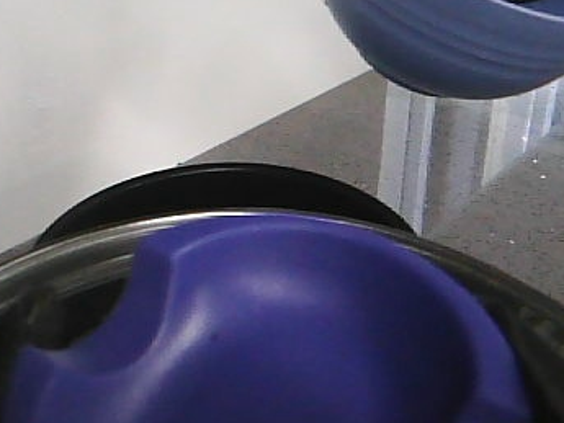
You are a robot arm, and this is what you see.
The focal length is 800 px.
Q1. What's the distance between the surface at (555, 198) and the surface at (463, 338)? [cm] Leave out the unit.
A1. 62

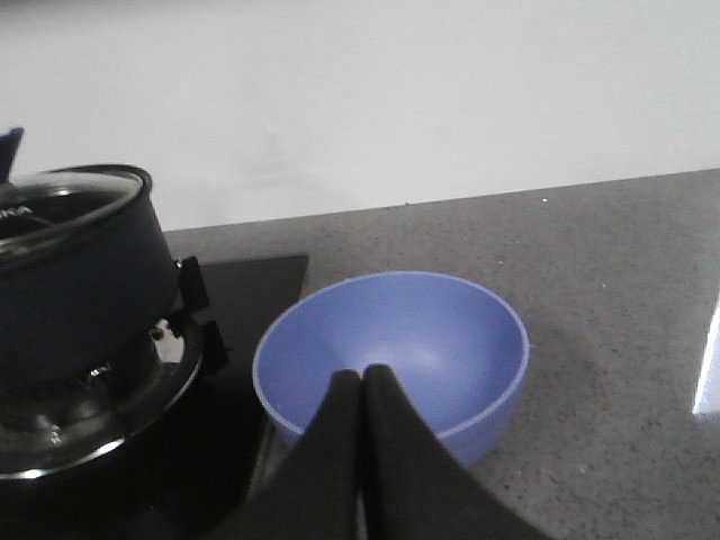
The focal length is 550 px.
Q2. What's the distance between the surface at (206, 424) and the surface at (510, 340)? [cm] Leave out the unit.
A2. 20

